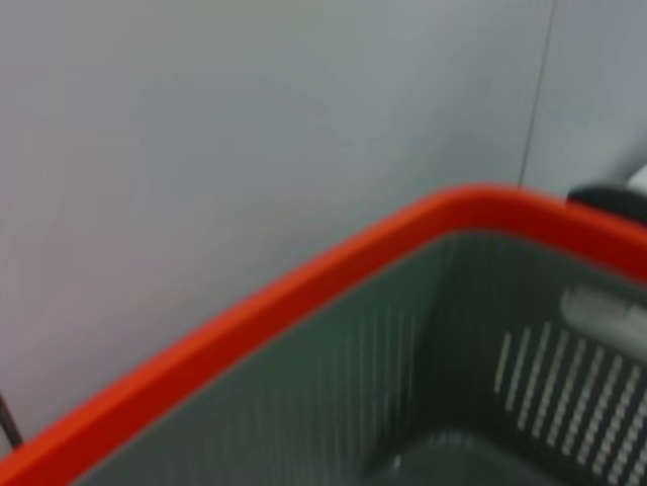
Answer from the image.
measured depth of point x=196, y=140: 9.5 inches
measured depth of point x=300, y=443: 13.1 inches
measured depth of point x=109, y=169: 8.7 inches
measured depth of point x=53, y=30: 7.3 inches
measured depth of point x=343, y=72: 11.2 inches
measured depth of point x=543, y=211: 12.7 inches
